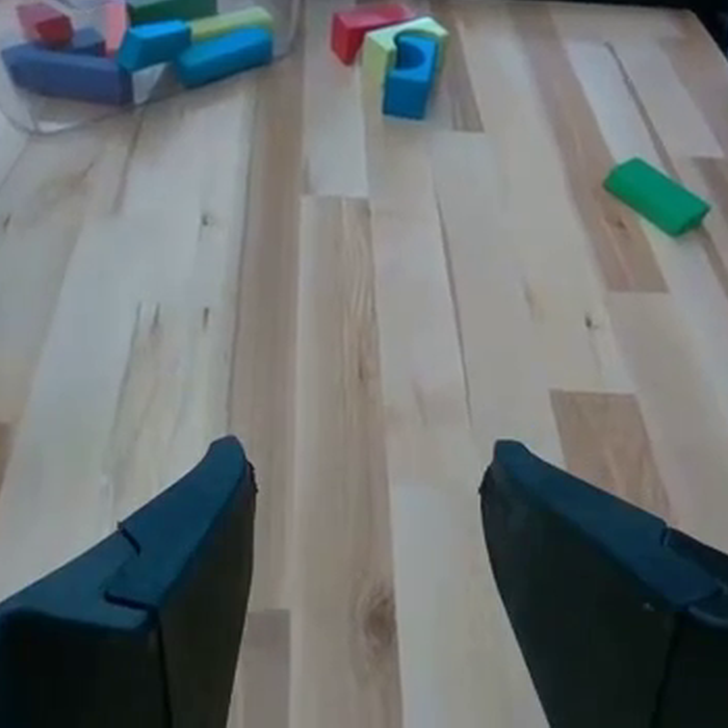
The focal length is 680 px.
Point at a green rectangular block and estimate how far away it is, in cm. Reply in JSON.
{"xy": [674, 209], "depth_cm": 42.4}
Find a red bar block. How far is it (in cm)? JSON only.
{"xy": [360, 19], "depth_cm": 51.7}
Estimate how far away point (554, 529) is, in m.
0.080
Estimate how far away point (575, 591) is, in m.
0.076
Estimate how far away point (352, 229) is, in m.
0.414
